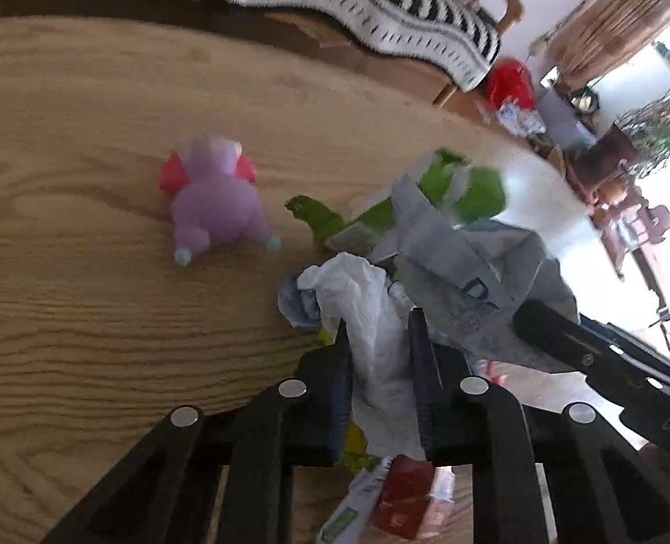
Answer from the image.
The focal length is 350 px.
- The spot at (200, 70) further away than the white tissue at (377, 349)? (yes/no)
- Yes.
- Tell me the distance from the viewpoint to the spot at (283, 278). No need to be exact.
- 21 centimetres.
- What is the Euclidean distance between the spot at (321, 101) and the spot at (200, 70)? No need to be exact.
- 12 centimetres.
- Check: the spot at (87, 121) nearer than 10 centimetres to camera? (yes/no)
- No.
